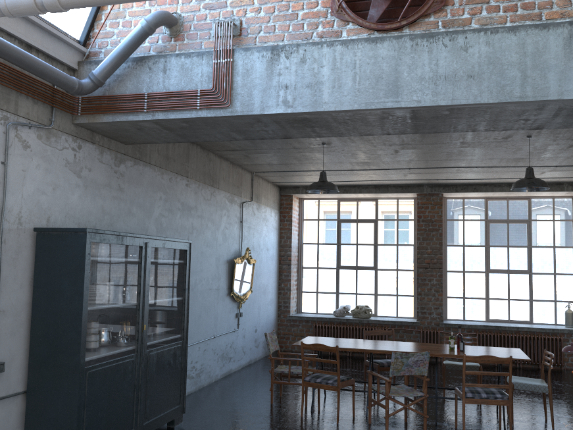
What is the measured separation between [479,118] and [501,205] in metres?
8.65

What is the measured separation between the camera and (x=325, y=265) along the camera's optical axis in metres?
14.5

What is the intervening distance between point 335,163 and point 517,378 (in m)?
4.77

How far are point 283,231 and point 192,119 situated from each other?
839 centimetres

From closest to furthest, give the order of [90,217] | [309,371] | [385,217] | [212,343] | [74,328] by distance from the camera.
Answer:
[74,328], [90,217], [309,371], [212,343], [385,217]

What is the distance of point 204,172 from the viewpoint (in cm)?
955

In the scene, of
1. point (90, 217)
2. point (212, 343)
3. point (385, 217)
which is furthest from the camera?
point (385, 217)

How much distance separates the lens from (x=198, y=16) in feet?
19.4

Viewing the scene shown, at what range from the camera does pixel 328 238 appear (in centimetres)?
1454

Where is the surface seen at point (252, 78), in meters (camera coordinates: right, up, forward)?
(-0.33, 1.31, 5.59)

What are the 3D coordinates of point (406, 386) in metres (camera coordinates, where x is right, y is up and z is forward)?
(1.55, -2.23, 7.61)

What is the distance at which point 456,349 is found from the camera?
8195mm

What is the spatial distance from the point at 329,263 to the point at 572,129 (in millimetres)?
7540

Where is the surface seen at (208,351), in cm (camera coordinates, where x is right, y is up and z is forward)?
(-130, -227, 968)

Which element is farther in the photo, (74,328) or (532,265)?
(532,265)

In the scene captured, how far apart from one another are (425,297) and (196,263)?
6.04 meters

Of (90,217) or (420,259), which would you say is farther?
(420,259)

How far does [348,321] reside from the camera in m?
13.4

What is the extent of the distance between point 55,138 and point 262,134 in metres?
2.15

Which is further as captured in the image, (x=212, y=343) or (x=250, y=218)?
(x=250, y=218)

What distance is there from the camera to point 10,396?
16.9 feet

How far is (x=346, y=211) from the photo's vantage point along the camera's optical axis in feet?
47.5

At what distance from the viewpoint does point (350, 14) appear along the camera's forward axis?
17.9 ft
